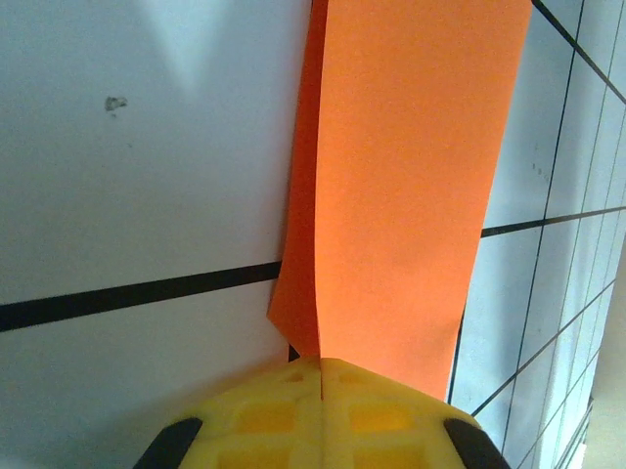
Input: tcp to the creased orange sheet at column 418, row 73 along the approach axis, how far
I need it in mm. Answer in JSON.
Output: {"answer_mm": 50}
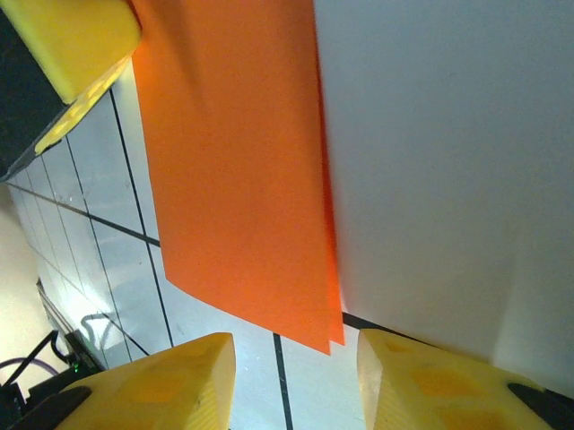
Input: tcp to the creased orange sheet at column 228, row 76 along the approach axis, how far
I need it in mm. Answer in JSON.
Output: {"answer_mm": 44}
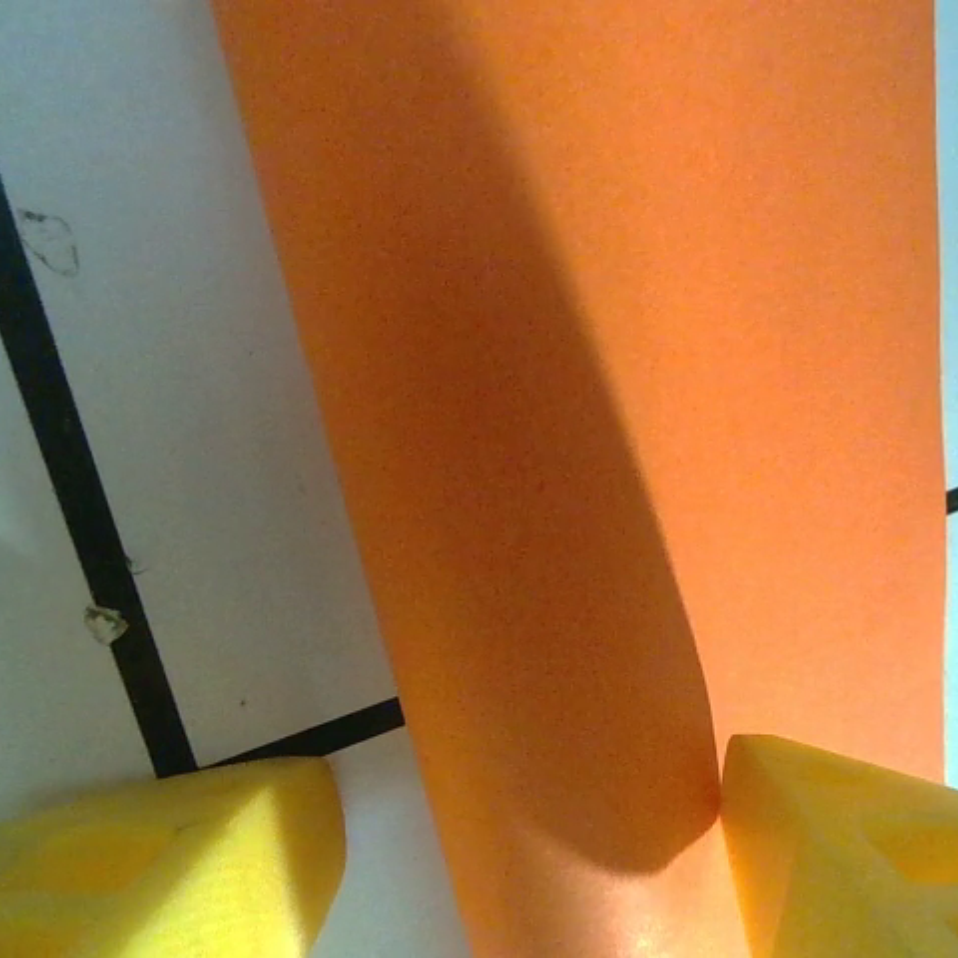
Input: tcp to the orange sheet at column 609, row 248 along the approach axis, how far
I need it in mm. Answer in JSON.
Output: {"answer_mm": 20}
